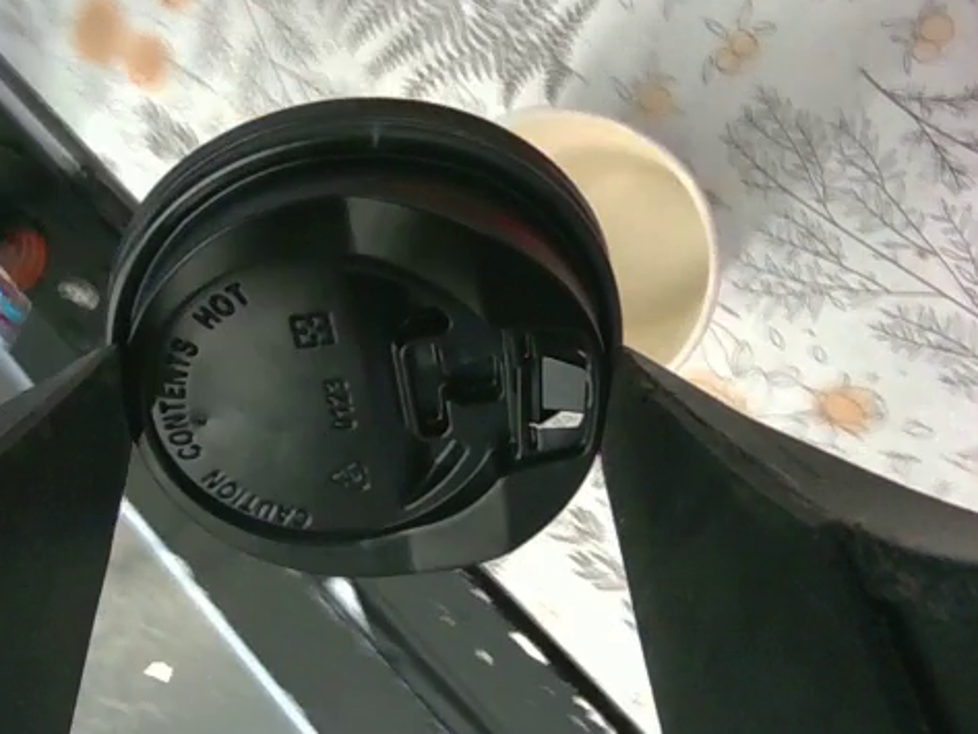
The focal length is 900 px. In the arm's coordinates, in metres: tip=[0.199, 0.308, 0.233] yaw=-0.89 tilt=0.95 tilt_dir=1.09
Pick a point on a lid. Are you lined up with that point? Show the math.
Lid: pixel (369, 319)
Going straight down, the gripper lands at: (363, 366)
Offset right in the image ~ 0.007 m
Offset up in the image ~ 0.009 m
Image right, in the arm's axes = (cos(yaw), sin(yaw)) = (cos(-0.89), sin(-0.89)) = (0.629, -0.777)
Image up, in the arm's axes = (-sin(yaw), cos(yaw)) = (0.777, 0.629)
Move = offset right * image right + offset up * image up = 0.007 * (0.629, -0.777) + 0.009 * (0.777, 0.629) = (0.011, 0.000) m
New position = tip + move = (0.199, 0.308) + (0.011, 0.000) = (0.210, 0.308) m
Length of the move = sqrt(0.011**2 + 0.000**2) = 0.011 m
Lined up (within 0.02 m)? 0.011 < 0.02, so yes
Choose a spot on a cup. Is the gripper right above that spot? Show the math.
Cup: pixel (631, 174)
Going straight down, the gripper lands at: (363, 366)
Offset right in the image ~ -0.004 m
Offset up in the image ~ 0.042 m
Image right, in the arm's axes = (cos(yaw), sin(yaw)) = (cos(-0.89), sin(-0.89)) = (0.629, -0.777)
Image up, in the arm's axes = (-sin(yaw), cos(yaw)) = (0.777, 0.629)
Move = offset right * image right + offset up * image up = -0.004 * (0.629, -0.777) + 0.042 * (0.777, 0.629) = (0.030, 0.030) m
New position = tip + move = (0.199, 0.308) + (0.030, 0.030) = (0.229, 0.338) m
Length of the move = sqrt(0.030**2 + 0.030**2) = 0.042 m
Lined up (within 0.02 m)? 0.042 >= 0.02, so no
